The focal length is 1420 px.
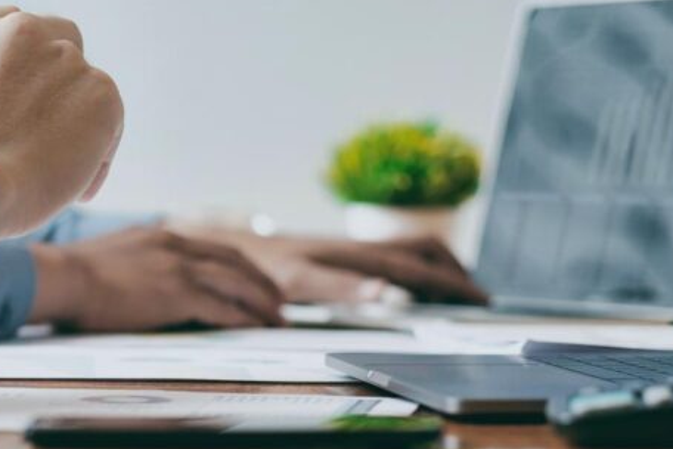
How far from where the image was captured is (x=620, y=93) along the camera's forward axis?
1.22m

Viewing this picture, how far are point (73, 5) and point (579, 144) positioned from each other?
1723 mm

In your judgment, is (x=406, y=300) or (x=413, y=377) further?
(x=406, y=300)

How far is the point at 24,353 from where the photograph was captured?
0.79 meters

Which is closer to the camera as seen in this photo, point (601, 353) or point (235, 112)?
point (601, 353)

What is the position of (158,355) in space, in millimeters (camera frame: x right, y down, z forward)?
(-98, 72, 781)

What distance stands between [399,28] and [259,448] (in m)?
2.33

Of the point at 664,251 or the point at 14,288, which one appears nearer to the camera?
the point at 14,288

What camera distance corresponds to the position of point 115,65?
8.95 feet

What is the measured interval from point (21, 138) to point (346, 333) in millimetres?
384

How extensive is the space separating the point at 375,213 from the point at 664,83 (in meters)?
0.46

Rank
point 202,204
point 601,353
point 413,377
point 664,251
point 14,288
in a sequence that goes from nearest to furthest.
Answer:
1. point 413,377
2. point 601,353
3. point 14,288
4. point 664,251
5. point 202,204

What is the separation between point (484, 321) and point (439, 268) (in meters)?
0.16

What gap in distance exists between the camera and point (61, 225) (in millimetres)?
1273

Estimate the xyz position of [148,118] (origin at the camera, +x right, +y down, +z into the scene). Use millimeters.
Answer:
(-362, -203, 2721)

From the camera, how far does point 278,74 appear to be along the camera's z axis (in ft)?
8.93

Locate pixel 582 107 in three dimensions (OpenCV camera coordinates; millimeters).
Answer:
(209, -100, 1246)

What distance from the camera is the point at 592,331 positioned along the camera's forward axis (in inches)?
38.9

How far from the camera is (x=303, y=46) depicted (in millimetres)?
2729

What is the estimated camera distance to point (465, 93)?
270 centimetres

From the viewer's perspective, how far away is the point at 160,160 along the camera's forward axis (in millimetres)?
2705

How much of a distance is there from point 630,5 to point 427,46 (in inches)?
58.3

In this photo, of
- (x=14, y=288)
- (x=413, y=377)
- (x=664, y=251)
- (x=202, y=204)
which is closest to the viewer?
(x=413, y=377)
